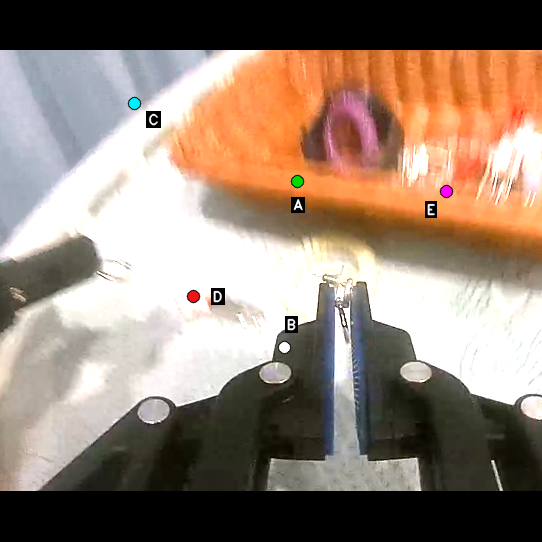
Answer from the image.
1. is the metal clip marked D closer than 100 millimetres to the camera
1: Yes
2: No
2: No
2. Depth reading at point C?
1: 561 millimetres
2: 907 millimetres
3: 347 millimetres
1: 561 millimetres
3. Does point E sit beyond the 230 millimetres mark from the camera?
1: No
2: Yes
1: No
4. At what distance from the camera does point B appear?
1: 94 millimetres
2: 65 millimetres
1: 94 millimetres
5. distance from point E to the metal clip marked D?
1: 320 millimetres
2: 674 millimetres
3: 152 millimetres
3: 152 millimetres
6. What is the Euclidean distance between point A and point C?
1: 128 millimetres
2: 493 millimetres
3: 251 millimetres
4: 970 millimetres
2: 493 millimetres
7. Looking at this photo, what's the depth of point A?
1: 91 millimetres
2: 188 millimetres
2: 188 millimetres
